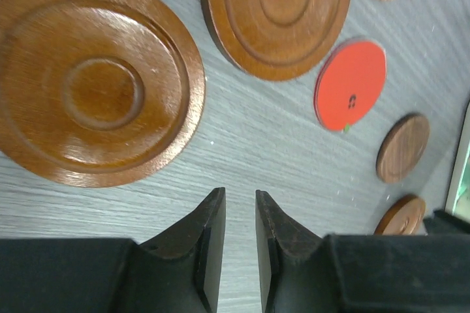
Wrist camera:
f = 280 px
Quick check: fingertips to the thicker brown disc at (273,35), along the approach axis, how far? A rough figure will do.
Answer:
~10cm
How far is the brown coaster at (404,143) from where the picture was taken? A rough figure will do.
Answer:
~33cm
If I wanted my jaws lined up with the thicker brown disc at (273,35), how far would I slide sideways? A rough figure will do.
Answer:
2cm right
